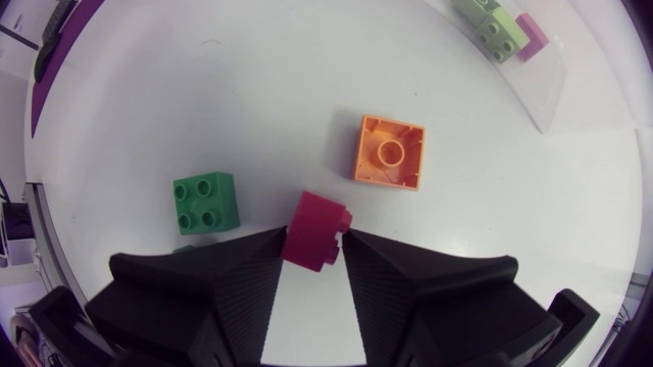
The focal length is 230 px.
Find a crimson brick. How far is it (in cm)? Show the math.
Position in the image: (315, 232)
Edge pixels: (291, 223), (338, 241)
Size in the image = √((338 − 291)² + (241 − 223)²) = 50 px
Physical size ≈ 2.2 cm
Distance = focal length × physical size ÷ size in the image = 230 × 2.2 ÷ 50 = 10.1 cm
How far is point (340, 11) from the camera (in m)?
0.136
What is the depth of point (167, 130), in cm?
13.7
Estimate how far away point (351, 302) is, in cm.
12.0
